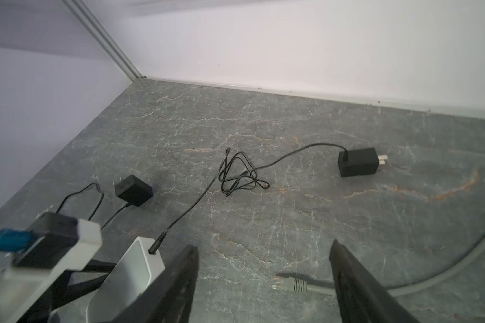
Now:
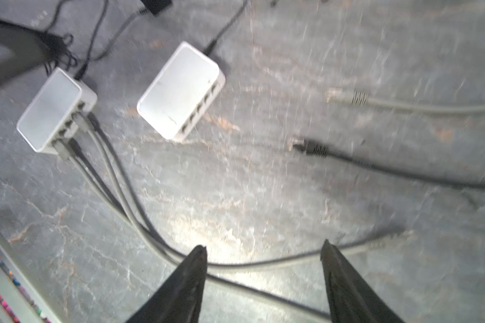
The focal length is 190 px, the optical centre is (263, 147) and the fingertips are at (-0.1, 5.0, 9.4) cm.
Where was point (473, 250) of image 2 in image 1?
out of view
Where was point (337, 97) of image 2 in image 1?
[281, 285]
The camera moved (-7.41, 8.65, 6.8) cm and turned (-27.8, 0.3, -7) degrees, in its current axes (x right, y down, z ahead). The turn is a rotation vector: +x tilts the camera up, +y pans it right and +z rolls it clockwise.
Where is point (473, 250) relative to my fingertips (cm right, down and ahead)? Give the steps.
Match in image 1: out of view, so can't triangulate
Depth by eye: about 17.5 cm
Right of the camera: about 19.3 cm
Down from the camera: about 9.0 cm
From the fingertips = (right, down, depth) - fingertips = (19.3, 9.0, 17.5) - (-0.1, 5.0, 9.4) = (19.4, 4.0, 8.1) cm
Between the fingers? no
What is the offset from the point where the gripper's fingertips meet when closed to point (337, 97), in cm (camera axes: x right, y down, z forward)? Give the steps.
Match in image 1: (281, 285)
Lens distortion: small, but non-square pixels can throw off triangulation
Depth by eye: about 21.3 cm
Right of the camera: about 8.2 cm
Down from the camera: about -5.3 cm
From the fingertips = (right, down, depth) - fingertips = (8.2, -5.3, 21.3) - (-0.1, 5.0, 9.4) = (8.3, -10.3, 11.9) cm
Between the fingers? no
